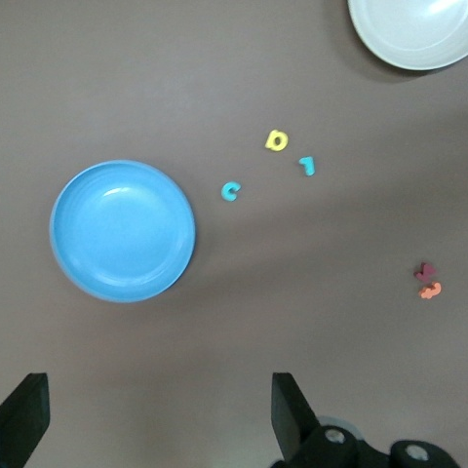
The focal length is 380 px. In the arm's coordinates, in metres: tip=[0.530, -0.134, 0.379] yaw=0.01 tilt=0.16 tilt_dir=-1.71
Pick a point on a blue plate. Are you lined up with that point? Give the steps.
Blue plate: at (123, 231)
Spot straight below the gripper: (183, 218)
Offset right in the image ≈ -0.086 m
Offset up in the image ≈ -0.018 m
Image right, in the arm's axes = (cos(yaw), sin(yaw)) = (cos(0.01), sin(0.01)) = (1.000, 0.010)
Image up, in the arm's axes = (-sin(yaw), cos(yaw)) = (-0.010, 1.000)
Move = offset right * image right + offset up * image up = -0.086 * (1.000, 0.010) + (-0.018) * (-0.010, 1.000) = (-0.086, -0.019) m
Goal = tip + move = (0.530, -0.134) + (-0.086, -0.019) = (0.444, -0.153) m
Length of the move = sqrt((-0.086)^2 + (-0.019)^2) = 0.088 m
Lined up (within 0.02 m)? 0.088 >= 0.02, so no
